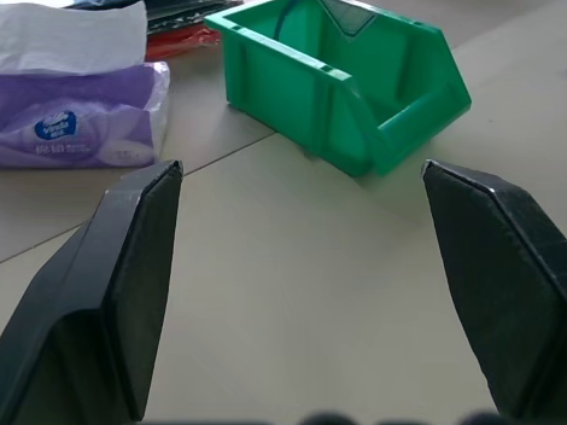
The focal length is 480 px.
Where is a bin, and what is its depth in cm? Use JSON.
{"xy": [302, 83], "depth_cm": 31.0}
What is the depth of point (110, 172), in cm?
31.8
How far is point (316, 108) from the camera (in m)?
0.31
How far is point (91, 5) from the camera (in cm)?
39.5
